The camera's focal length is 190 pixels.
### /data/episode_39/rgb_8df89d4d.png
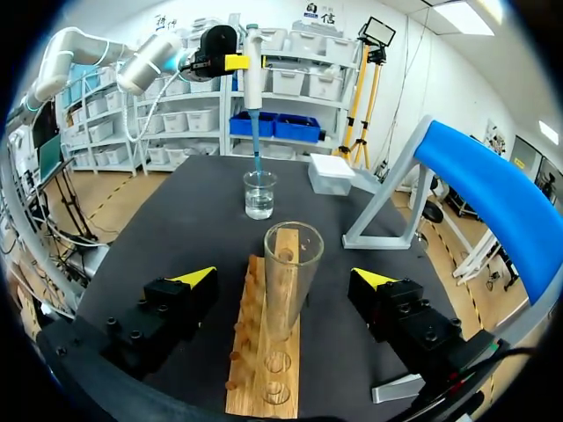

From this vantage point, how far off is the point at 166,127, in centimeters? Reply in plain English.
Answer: The camera is separated from the point at 166,127 by 160 centimetres.
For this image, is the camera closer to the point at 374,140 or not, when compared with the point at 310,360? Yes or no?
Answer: No
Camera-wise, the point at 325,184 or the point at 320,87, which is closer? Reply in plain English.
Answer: For the point at 325,184 versus the point at 320,87, closer to the camera is the point at 325,184.
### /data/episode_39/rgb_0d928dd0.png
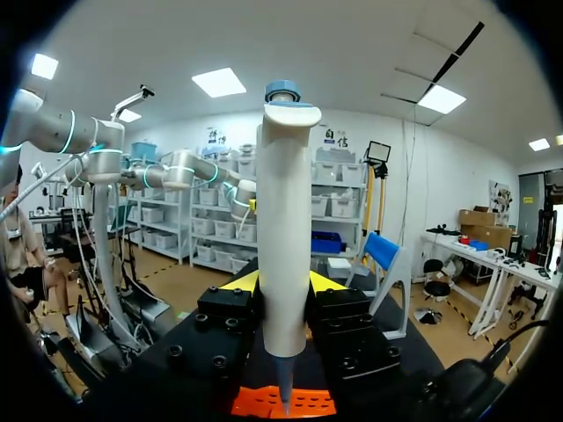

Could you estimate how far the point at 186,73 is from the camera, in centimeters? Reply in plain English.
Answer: The camera is separated from the point at 186,73 by 167 centimetres.
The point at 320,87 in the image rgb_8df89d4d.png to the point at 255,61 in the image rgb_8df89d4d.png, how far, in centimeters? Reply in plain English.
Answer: Taking depth into account, the point at 320,87 in the image rgb_8df89d4d.png and the point at 255,61 in the image rgb_8df89d4d.png are 145 centimetres apart.
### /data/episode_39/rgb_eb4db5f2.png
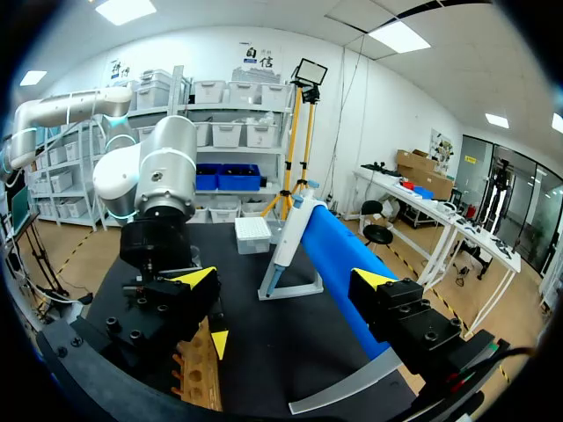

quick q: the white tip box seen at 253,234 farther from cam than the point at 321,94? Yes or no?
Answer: No
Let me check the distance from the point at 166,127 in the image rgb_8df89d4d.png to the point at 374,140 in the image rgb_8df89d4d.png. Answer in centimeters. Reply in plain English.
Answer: From the point at 166,127 in the image rgb_8df89d4d.png to the point at 374,140 in the image rgb_8df89d4d.png it is 254 centimetres.
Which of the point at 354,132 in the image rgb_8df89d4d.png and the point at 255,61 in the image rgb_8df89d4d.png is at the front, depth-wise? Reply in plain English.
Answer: Of the two, the point at 354,132 in the image rgb_8df89d4d.png and the point at 255,61 in the image rgb_8df89d4d.png, the one nearest the camera is the point at 255,61 in the image rgb_8df89d4d.png.
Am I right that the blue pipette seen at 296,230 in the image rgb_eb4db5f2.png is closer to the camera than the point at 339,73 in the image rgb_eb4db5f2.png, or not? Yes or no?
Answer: Yes
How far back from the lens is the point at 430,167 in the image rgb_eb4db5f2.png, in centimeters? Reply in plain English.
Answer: The distance from the camera to the point at 430,167 in the image rgb_eb4db5f2.png is 278 centimetres.
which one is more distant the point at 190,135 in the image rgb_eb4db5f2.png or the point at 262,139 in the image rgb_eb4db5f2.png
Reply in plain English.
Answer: Of the point at 190,135 in the image rgb_eb4db5f2.png and the point at 262,139 in the image rgb_eb4db5f2.png, the one with the larger depth is the point at 262,139 in the image rgb_eb4db5f2.png.
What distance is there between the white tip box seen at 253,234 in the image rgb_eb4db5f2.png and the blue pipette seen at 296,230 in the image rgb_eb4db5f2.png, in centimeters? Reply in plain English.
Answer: The real-world distance between the white tip box seen at 253,234 in the image rgb_eb4db5f2.png and the blue pipette seen at 296,230 in the image rgb_eb4db5f2.png is approximately 31 centimetres.
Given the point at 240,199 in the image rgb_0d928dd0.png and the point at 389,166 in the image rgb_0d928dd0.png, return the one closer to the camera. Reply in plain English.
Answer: Between the point at 240,199 in the image rgb_0d928dd0.png and the point at 389,166 in the image rgb_0d928dd0.png, the lens is nearest to the point at 240,199 in the image rgb_0d928dd0.png.
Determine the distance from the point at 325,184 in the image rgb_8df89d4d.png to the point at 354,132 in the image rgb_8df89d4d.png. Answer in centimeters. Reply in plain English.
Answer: The distance from the point at 325,184 in the image rgb_8df89d4d.png to the point at 354,132 in the image rgb_8df89d4d.png is 196 centimetres.
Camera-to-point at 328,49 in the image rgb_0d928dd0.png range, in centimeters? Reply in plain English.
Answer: The photo places the point at 328,49 in the image rgb_0d928dd0.png at a depth of 133 centimetres.
